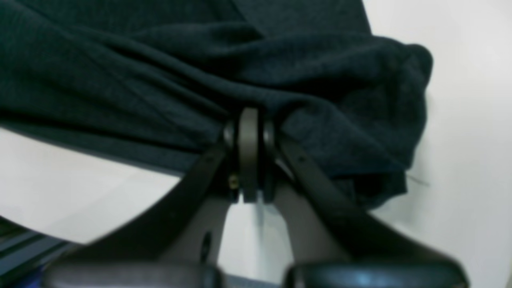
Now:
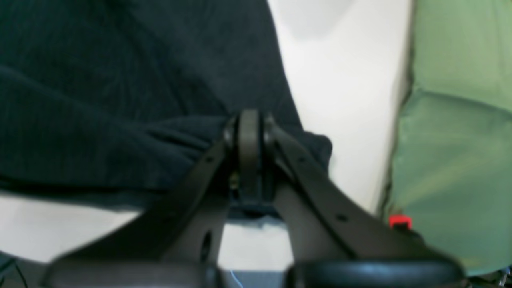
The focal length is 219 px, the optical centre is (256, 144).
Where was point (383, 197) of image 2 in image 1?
out of view
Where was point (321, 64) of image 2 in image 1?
out of view
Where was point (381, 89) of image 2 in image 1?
out of view
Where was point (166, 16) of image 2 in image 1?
out of view
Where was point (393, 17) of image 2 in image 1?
out of view
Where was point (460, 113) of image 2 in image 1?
out of view
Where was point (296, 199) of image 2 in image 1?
on the gripper
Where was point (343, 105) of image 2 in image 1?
out of view
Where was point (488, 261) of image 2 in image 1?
out of view
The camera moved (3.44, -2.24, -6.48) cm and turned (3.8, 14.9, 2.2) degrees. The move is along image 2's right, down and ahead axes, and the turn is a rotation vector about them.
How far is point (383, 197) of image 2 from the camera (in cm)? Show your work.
Match in image 1: out of view, so can't triangulate
Depth ≈ 23.5 cm
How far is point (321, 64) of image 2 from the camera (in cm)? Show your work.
Match in image 1: out of view, so can't triangulate
Depth ≈ 21.6 cm
